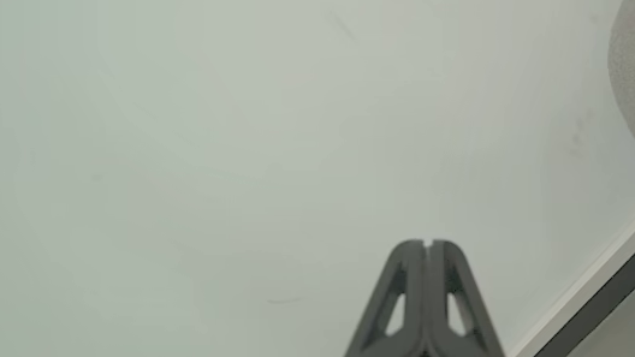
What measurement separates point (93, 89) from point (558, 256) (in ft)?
1.746

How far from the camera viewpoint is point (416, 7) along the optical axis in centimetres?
56.0

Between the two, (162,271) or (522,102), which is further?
(162,271)

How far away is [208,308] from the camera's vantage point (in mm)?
733

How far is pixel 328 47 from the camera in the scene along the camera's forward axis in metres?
0.584

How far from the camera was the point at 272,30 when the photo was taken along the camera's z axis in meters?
0.582

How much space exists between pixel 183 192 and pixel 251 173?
7.7cm

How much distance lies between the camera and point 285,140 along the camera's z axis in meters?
0.628

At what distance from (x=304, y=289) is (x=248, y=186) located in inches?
5.74

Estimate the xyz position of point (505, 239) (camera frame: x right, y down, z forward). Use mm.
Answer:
(217, 71, 663)

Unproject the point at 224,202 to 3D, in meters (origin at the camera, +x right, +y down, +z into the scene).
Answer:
(-0.100, 0.027, 0.667)

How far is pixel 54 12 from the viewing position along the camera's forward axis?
594 millimetres

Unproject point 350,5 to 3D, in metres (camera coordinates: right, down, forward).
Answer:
(0.030, -0.161, 0.565)

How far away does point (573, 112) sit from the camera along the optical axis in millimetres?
590

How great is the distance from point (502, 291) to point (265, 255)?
0.945 ft

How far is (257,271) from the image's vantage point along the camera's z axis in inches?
27.73

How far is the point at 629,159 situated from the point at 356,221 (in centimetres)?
31.4

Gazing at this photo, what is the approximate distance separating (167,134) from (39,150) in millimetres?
132

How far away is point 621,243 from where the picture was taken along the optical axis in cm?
65.4
